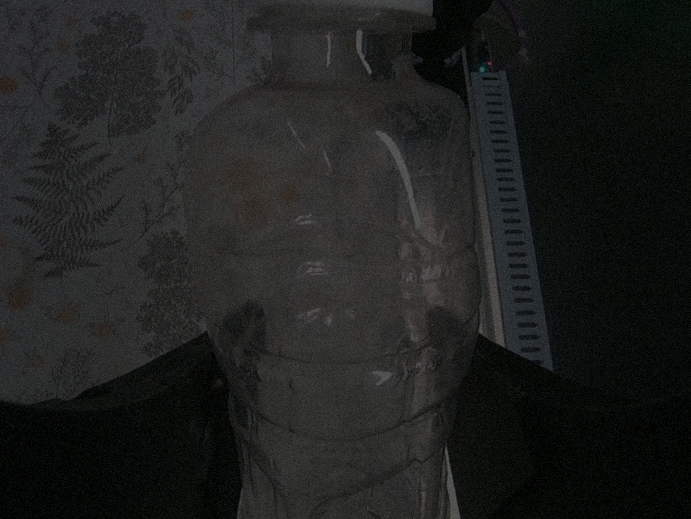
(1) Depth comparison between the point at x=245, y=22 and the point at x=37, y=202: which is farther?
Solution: The point at x=245, y=22
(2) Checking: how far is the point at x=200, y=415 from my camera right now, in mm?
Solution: ~91 mm
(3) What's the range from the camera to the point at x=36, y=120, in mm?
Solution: ~408 mm
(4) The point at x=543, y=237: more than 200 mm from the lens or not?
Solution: Yes
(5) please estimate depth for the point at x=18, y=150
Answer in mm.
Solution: ~399 mm
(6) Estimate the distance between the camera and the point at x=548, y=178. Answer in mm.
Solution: ~424 mm
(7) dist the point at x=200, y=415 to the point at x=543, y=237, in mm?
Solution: ~392 mm
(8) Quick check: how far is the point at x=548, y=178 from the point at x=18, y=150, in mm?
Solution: ~517 mm
